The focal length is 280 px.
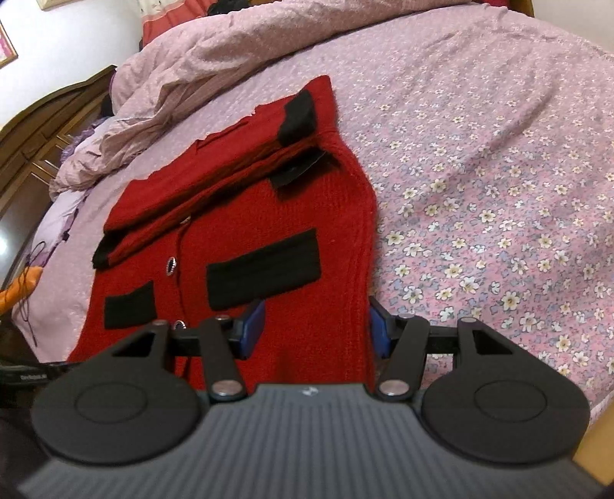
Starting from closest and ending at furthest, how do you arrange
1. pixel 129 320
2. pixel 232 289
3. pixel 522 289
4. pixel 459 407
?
1. pixel 459 407
2. pixel 522 289
3. pixel 232 289
4. pixel 129 320

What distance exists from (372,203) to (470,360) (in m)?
0.151

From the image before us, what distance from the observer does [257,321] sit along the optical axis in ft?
0.372

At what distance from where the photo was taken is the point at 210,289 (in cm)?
25.1

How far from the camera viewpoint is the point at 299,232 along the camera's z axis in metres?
0.234

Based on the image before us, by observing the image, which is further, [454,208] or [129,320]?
[129,320]

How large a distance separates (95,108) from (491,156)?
2157mm

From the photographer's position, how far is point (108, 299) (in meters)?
0.314

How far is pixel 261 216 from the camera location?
0.266m

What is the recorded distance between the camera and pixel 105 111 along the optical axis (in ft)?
4.470

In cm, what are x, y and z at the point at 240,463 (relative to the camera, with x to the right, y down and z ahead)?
(-1.2, 3.8, 3.5)

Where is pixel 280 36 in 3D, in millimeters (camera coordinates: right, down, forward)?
(-82, -525, 619)

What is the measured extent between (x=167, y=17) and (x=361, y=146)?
9.256 ft

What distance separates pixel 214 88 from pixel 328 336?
2.523 feet

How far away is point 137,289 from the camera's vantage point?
11.49 inches

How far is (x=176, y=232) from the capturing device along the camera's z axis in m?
0.309

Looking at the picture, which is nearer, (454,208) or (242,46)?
(454,208)

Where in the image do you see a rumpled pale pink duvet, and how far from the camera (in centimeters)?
[200,58], 65.1 centimeters
